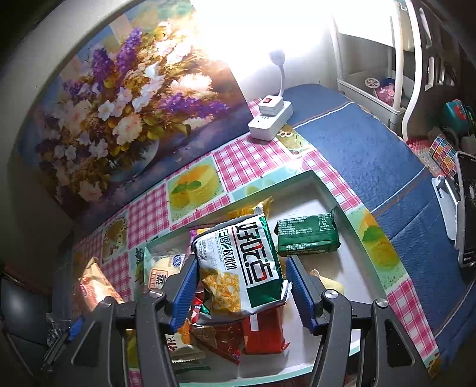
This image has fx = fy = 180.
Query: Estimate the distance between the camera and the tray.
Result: 18.4 centimetres
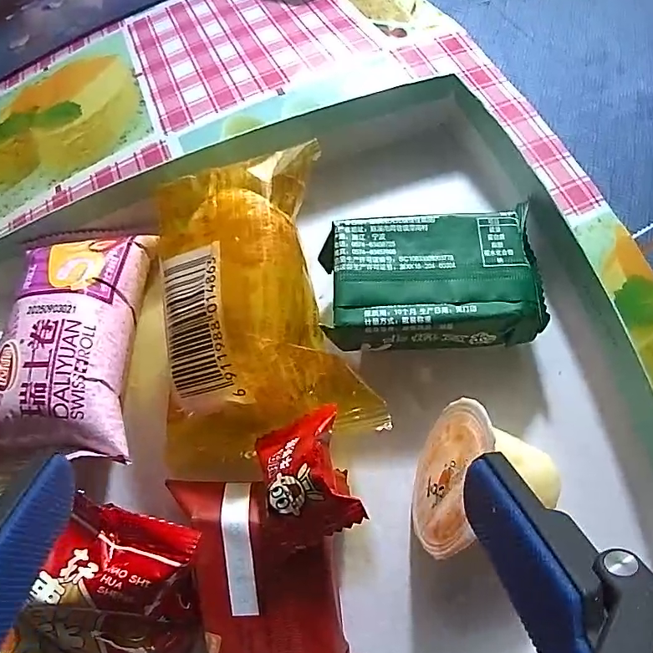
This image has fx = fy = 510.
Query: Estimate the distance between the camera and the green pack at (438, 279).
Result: 16.2 centimetres
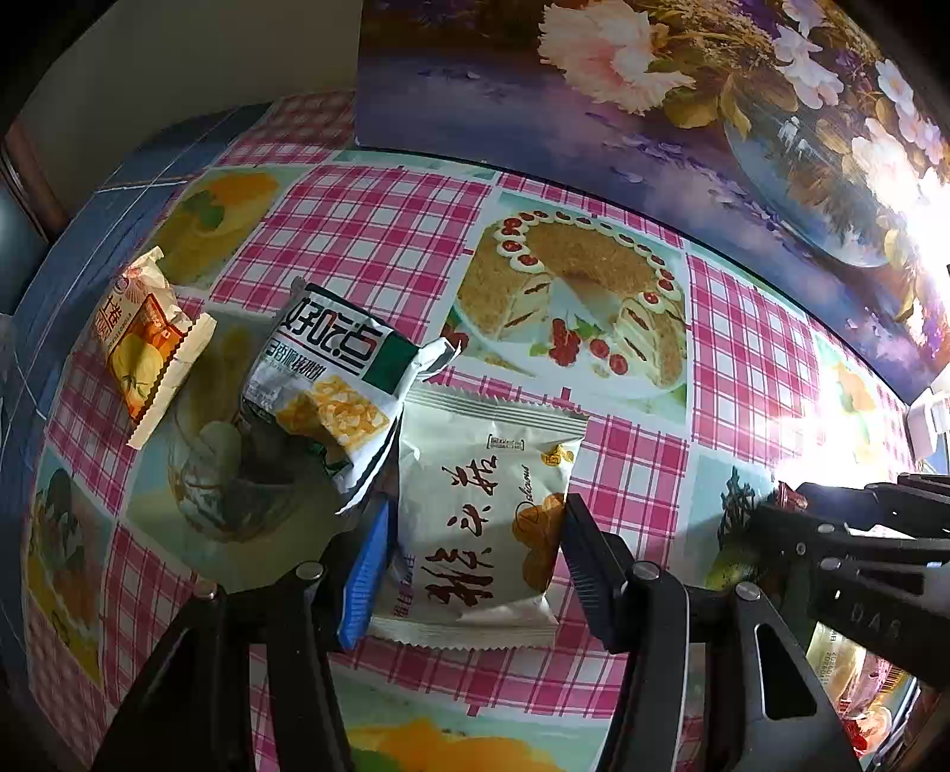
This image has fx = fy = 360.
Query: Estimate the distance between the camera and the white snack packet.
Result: 12.0 centimetres
